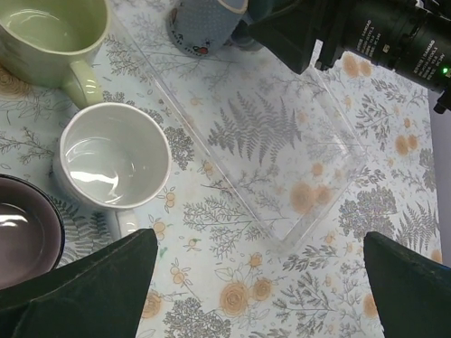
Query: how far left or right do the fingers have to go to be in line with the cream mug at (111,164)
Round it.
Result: Left: 0.15 m
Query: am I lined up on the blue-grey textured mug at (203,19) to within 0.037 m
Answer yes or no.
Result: No
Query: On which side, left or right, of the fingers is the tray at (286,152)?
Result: Right
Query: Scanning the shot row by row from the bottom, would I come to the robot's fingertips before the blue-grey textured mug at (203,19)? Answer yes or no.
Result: Yes
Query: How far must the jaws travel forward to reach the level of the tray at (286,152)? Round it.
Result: 0.29 m
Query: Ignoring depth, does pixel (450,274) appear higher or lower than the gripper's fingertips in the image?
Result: Lower
